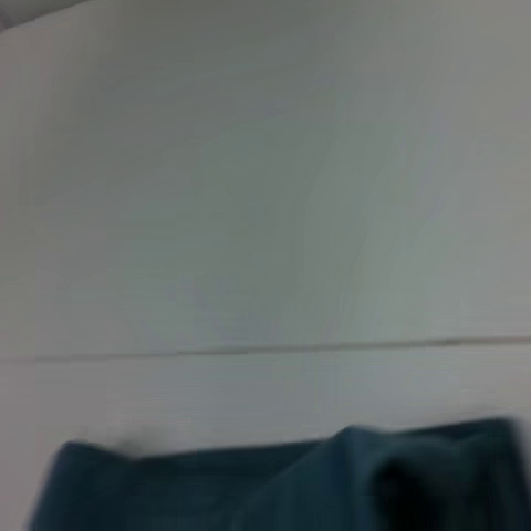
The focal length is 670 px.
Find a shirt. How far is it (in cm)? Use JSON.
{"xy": [281, 481], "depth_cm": 33.8}
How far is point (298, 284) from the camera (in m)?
0.435
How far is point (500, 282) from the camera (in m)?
0.372
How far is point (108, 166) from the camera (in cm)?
63.7
